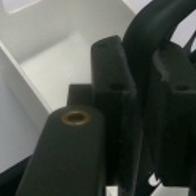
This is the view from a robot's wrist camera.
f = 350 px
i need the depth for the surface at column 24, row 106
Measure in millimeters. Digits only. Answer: 289
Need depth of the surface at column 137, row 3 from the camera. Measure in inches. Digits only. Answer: 15.0
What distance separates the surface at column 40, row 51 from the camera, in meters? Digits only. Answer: 0.339
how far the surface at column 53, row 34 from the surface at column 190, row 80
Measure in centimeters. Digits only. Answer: 26.5
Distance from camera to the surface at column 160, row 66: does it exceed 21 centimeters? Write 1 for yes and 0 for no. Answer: 0
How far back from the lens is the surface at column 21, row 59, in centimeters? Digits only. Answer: 33.3
